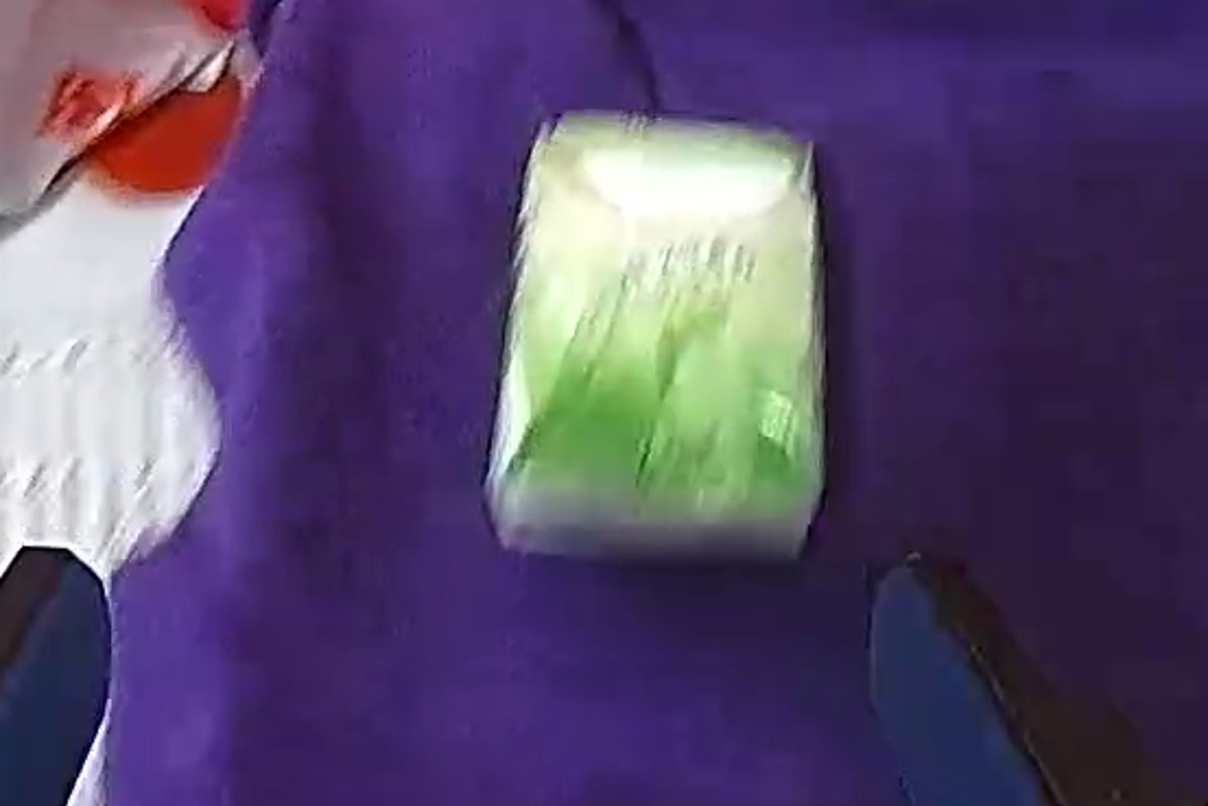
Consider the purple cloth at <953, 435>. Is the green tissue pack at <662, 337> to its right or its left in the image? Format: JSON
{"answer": "left"}
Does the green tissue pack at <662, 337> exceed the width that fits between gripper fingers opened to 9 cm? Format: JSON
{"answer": false}
